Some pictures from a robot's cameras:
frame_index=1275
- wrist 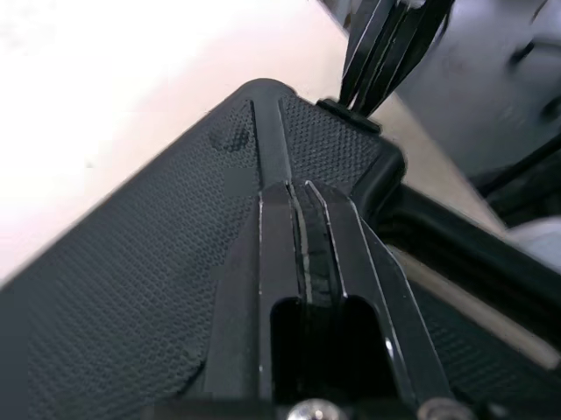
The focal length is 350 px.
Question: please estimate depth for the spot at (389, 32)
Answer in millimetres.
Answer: 134

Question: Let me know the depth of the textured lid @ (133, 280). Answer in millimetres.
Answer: 103

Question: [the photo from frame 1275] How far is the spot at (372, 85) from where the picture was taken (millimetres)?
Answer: 142

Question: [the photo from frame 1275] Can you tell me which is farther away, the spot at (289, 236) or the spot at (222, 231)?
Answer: spot at (222, 231)

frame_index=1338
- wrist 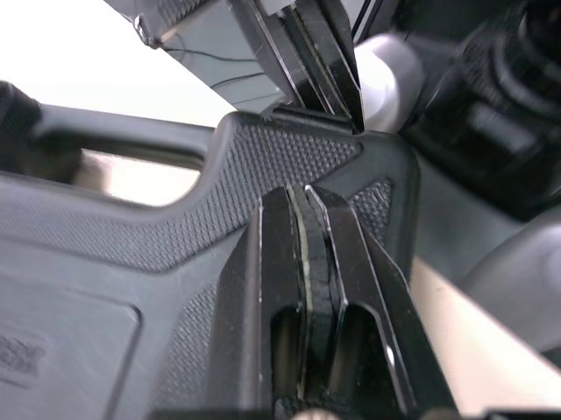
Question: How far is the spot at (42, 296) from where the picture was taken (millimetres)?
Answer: 105

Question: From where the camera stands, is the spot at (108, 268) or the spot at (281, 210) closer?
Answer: spot at (281, 210)

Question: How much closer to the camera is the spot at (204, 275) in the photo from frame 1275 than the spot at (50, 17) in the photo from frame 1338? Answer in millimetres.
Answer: 202

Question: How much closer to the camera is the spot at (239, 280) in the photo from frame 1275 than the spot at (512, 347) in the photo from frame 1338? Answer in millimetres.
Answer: 73

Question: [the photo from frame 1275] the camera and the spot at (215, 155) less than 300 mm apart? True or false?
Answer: True

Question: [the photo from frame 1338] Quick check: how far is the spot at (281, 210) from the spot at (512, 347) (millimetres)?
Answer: 121

